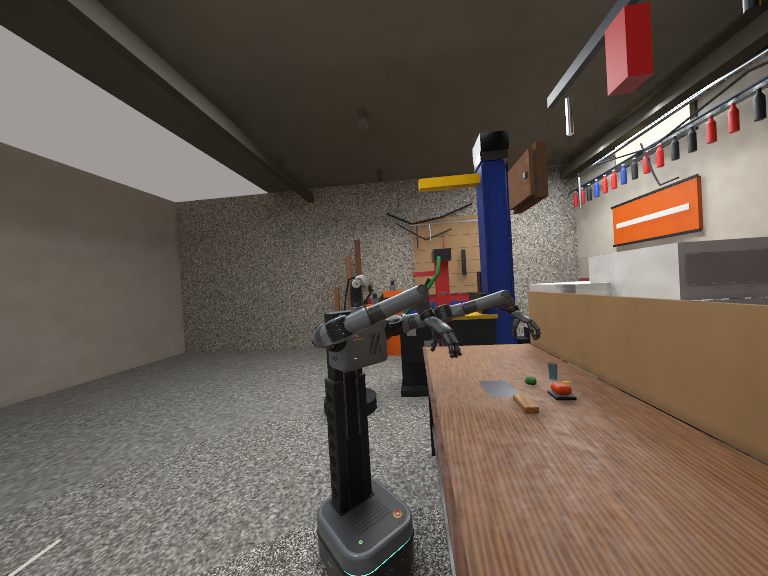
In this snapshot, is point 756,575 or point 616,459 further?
point 616,459

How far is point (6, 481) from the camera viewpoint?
2310 mm

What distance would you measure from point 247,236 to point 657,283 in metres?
7.696

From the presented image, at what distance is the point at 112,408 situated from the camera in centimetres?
375.3

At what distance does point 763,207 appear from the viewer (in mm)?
2916

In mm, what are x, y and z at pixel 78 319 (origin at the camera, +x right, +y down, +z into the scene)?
(-5611, 579, 5015)

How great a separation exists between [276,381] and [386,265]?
353.6 cm

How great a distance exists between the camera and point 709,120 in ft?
10.329

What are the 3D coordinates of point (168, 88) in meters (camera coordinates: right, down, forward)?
(-2.215, -2.050, 2.806)

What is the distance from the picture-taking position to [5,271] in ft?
13.613

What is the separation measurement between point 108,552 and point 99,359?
5.396 meters

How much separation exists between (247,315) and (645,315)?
7.555 meters

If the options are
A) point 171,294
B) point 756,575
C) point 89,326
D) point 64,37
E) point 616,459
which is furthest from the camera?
point 171,294

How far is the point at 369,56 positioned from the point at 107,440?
5008 millimetres

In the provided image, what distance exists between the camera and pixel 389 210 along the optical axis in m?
6.651

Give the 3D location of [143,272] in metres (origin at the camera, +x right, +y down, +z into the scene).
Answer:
(-5.529, -0.356, 6.276)

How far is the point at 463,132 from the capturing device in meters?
4.660

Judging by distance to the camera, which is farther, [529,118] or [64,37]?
[529,118]

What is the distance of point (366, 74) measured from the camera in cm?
326.3

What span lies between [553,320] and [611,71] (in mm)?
1408

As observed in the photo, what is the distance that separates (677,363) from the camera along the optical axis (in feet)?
3.372

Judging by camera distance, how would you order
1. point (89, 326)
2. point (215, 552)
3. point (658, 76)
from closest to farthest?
1. point (215, 552)
2. point (658, 76)
3. point (89, 326)
